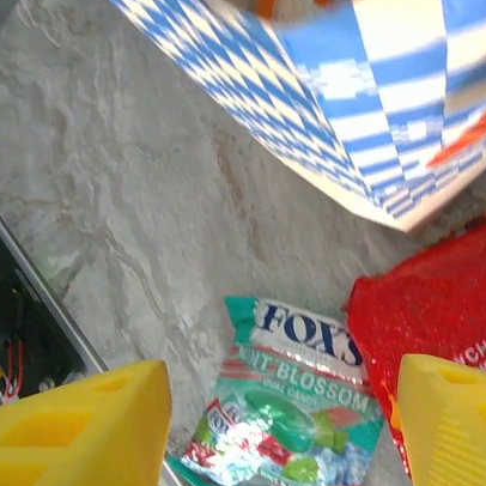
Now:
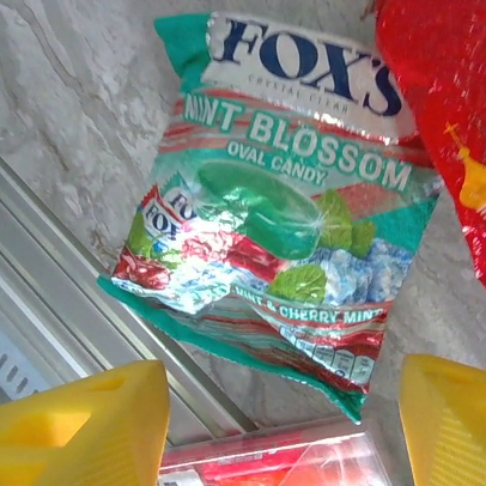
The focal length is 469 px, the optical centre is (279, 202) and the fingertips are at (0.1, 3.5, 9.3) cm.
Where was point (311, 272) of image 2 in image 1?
[309, 462]
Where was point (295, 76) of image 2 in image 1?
[303, 340]
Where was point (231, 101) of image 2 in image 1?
[267, 353]
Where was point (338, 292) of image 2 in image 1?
[325, 477]
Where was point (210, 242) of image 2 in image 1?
[248, 438]
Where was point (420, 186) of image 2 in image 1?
[374, 410]
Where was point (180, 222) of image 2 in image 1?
[231, 424]
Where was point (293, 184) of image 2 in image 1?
[300, 406]
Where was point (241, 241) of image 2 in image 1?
[267, 439]
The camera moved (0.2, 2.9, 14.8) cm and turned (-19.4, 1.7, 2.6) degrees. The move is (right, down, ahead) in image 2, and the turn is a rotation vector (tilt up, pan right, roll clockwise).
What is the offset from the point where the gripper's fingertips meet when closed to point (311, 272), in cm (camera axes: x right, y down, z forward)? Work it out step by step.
In image 1: (309, 462)
Lens distortion: small
Without the rotation = (309, 462) rotated by (19.4, -1.7, -2.6) degrees = (299, 280)
Disparity in x = 299 - 311 = -12 px
Pixels from centre = 299 - 279 = 20 px
Depth = (focal length * move right - pixels from centre * move ahead) / disparity = (469 * 0.2 - 20 * 14.8) / (-12) = (93.8 - 296) / (-12) = -202.2 / (-12) = 16.8 cm
Right of the camera = (x - centre x) * depth / focal length = (311 - 279) * 16.8 / 469 = 1.1 cm
Down from the camera = (y - centre y) * depth / focal length = (272 - 202) * 16.8 / 469 = 2.5 cm
Offset = (right, down, depth) - fingertips = (1.1, 2.5, 16.8) - (0.1, 3.5, 9.3) = (1.0, -1.0, 7.5) cm
Between the fingers? no
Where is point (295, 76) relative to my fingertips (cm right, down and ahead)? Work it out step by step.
In image 1: (303, 340)
Lens distortion: small
Without the rotation = (303, 340) rotated by (19.4, -1.7, -2.6) degrees = (291, 177)
Disparity in y = 177 - 76 = 101 px
Pixels from centre = 177 - 202 = -25 px
Depth = (focal length * move down - pixels from centre * move ahead) / disparity = (469 * 2.9 - (-25) * 14.8) / 101 = (1360.1 - (-370)) / 101 = 1730.1 / 101 = 17.1 cm
Right of the camera = (x - centre x) * depth / focal length = (295 - 279) * 17.1 / 469 = 0.6 cm
Down from the camera = (y - centre y) * depth / focal length = (76 - 202) * 17.1 / 469 = -4.6 cm
Offset = (right, down, depth) - fingertips = (0.6, -4.6, 17.1) - (0.1, 3.5, 9.3) = (0.5, -8.1, 7.8) cm
Between the fingers? no
